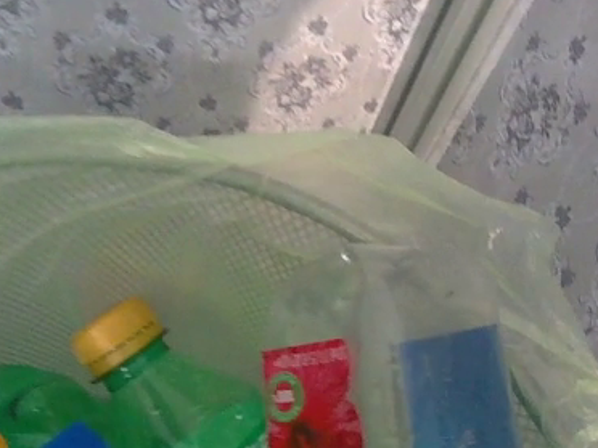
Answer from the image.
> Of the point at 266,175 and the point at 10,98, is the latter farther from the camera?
Yep
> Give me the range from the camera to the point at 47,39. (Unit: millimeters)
345 mm
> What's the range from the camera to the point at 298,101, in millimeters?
424 mm
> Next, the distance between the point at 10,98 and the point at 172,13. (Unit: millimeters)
111 mm
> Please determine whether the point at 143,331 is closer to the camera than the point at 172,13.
Yep
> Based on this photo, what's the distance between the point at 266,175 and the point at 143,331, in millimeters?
79 mm
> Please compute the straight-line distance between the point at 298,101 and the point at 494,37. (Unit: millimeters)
133 mm
